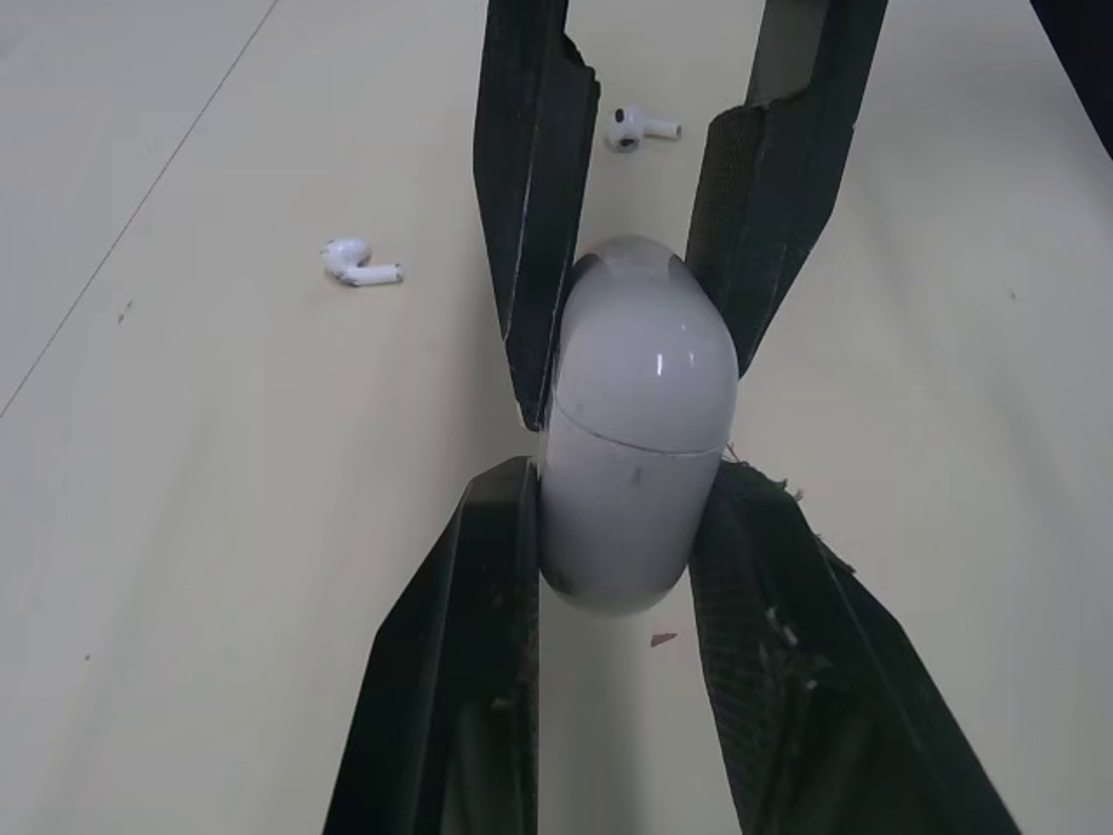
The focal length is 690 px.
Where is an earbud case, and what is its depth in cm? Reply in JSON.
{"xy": [635, 437], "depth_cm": 7.1}
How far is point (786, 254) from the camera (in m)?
0.085
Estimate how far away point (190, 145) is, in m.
0.305
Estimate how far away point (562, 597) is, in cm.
8.5
